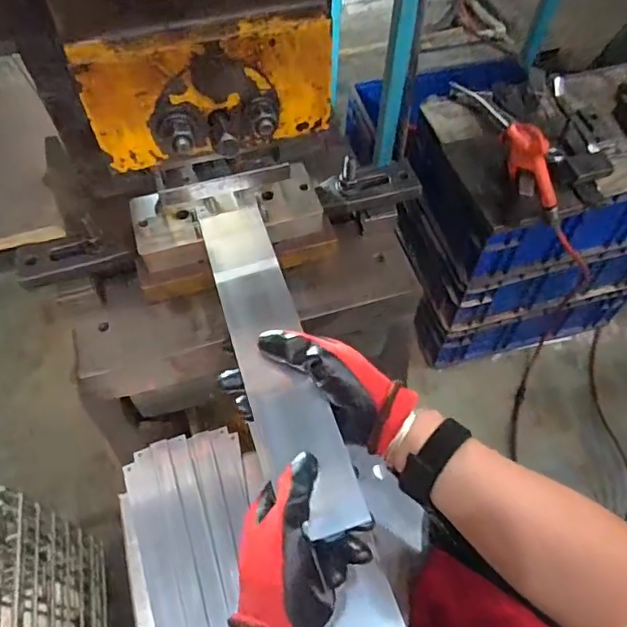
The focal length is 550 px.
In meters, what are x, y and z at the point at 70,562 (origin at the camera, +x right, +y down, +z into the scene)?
(-0.361, 0.370, 0.825)

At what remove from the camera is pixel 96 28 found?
1.097 feet

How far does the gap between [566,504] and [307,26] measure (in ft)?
1.158

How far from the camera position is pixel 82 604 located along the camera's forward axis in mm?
827

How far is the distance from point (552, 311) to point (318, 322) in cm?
75.9

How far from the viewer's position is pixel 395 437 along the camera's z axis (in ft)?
1.386

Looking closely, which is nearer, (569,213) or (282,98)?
(282,98)

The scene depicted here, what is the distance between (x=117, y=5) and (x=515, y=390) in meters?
1.165

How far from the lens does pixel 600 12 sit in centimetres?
186.0

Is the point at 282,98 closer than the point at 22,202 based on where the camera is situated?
Yes

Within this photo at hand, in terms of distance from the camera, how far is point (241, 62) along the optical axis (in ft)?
1.194

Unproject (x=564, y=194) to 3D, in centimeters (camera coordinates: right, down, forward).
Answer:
(40.7, -19.3, 89.9)

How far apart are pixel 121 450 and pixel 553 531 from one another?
0.568 metres

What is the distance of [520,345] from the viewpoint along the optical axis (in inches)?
50.91

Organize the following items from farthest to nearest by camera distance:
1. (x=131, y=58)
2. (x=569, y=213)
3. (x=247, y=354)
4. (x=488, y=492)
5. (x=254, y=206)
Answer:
(x=569, y=213), (x=254, y=206), (x=247, y=354), (x=488, y=492), (x=131, y=58)

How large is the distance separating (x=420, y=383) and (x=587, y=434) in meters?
0.369

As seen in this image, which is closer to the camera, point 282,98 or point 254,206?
point 282,98

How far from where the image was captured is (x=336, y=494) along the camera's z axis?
414 mm

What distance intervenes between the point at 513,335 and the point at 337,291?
30.60 inches

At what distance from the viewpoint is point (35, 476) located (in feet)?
3.926

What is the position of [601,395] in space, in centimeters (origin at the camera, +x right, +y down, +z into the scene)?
(65.4, 18.5, 125.7)

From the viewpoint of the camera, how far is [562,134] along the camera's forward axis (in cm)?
89.7

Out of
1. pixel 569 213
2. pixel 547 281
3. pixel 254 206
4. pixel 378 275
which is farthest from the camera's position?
pixel 547 281
